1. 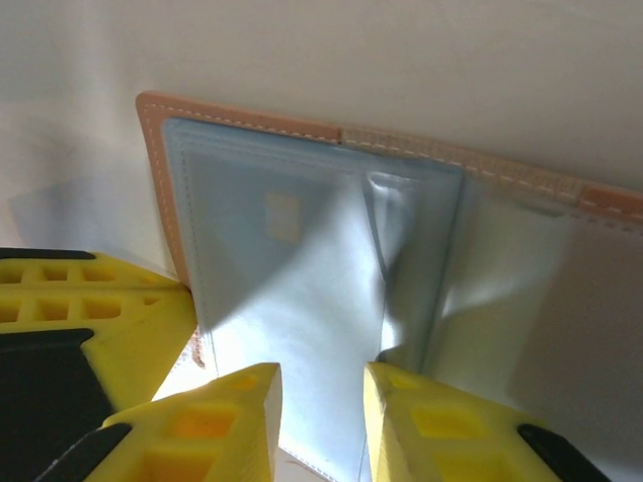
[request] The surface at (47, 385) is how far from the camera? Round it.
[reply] 4 in
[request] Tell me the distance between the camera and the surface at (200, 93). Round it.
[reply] 4 in
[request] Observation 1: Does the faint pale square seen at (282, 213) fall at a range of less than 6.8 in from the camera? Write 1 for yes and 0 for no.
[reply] 1
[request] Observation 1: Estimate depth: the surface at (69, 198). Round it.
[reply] 6 in
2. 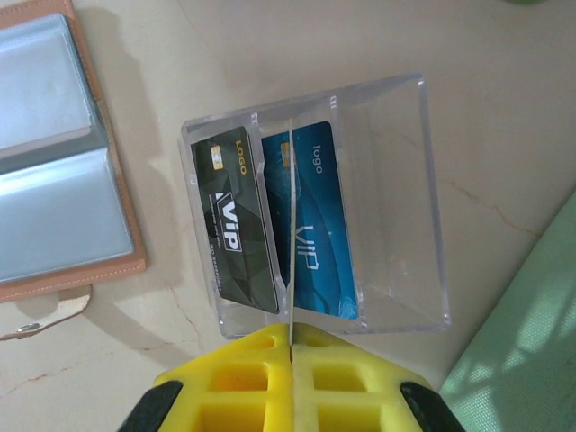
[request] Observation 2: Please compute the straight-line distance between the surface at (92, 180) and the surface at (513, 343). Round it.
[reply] 9 in
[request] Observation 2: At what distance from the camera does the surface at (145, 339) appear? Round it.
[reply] 9 in
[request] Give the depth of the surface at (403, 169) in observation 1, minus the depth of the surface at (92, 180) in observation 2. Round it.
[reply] -5 in
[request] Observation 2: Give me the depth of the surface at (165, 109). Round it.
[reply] 8 in
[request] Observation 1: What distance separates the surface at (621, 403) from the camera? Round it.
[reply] 3 in
